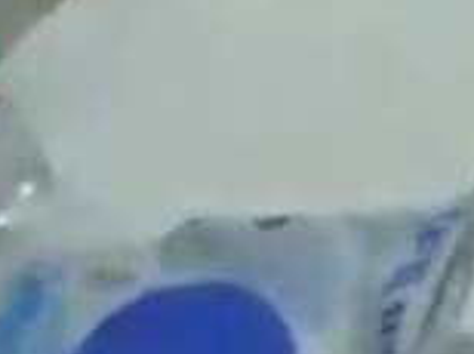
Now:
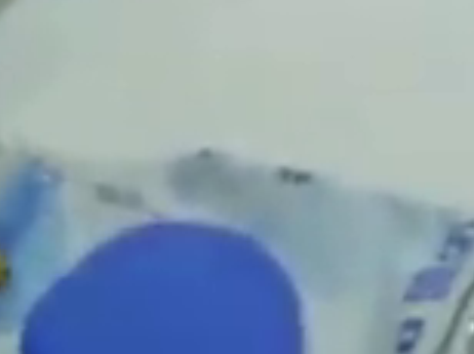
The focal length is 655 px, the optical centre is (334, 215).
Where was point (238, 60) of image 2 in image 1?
[291, 94]
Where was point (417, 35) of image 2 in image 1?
[468, 76]
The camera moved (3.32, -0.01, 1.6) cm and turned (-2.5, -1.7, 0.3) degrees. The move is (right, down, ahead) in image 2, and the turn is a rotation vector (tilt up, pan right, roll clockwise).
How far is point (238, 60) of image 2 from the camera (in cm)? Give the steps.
Same point in image 1: (291, 94)
Lens distortion: too large to triangulate
Depth by eye ≈ 29.9 cm
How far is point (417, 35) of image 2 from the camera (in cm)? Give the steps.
Same point in image 1: (468, 76)
Lens distortion: too large to triangulate
Depth by eye ≈ 25.7 cm
